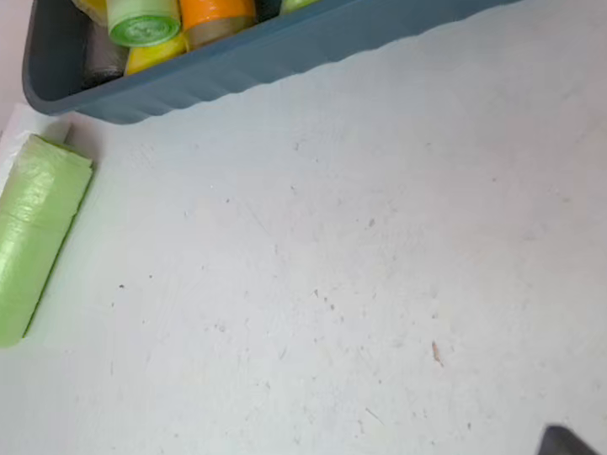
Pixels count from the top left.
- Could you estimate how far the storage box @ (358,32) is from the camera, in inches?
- About 10.5 inches
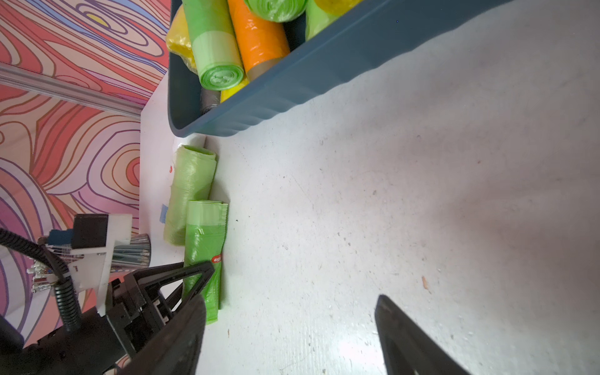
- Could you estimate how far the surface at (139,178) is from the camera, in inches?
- About 24.0 inches
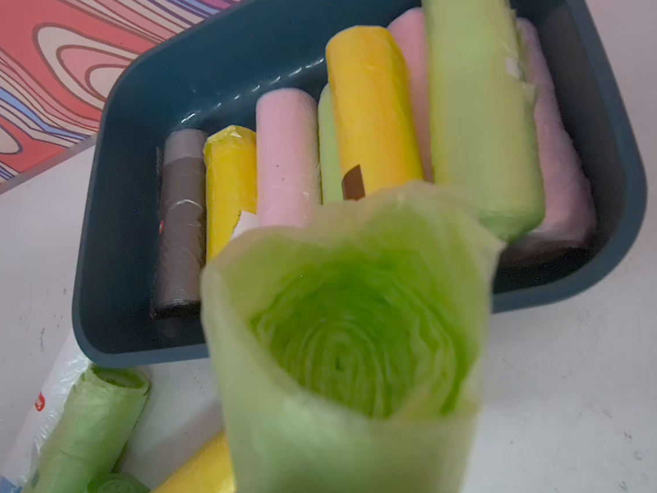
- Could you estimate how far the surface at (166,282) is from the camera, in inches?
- About 12.0 inches
